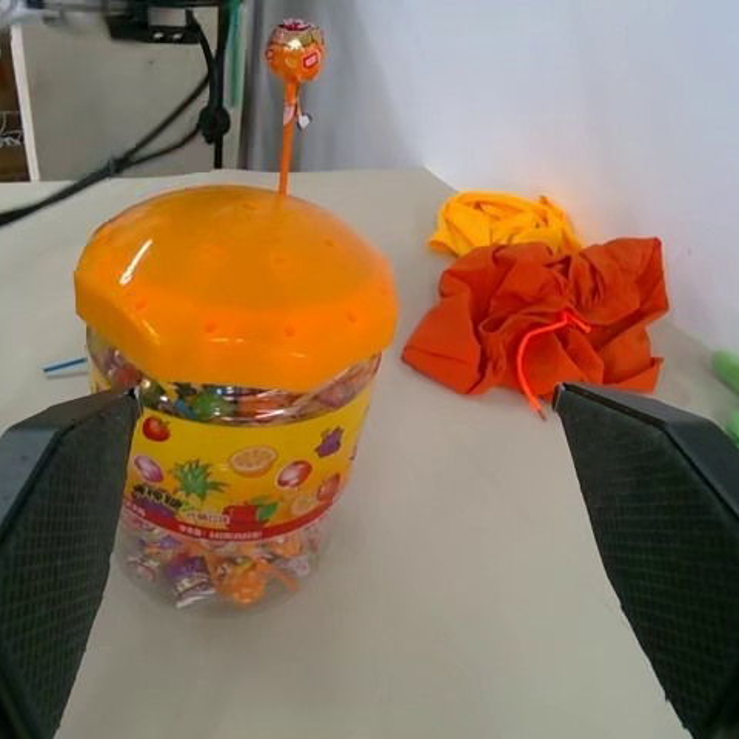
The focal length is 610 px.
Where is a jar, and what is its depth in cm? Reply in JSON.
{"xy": [234, 304], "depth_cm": 23.1}
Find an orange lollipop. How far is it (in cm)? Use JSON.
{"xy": [296, 45], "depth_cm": 21.5}
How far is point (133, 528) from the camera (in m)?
0.320
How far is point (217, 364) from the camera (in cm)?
23.0
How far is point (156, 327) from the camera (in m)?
0.228
